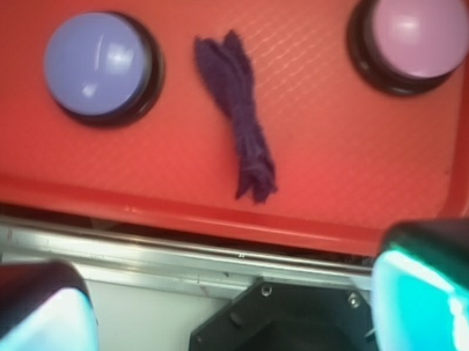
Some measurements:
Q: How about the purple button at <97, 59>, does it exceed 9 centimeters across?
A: No
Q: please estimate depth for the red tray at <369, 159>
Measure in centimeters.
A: 27.6 centimeters
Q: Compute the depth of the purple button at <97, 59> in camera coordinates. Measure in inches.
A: 9.5 inches
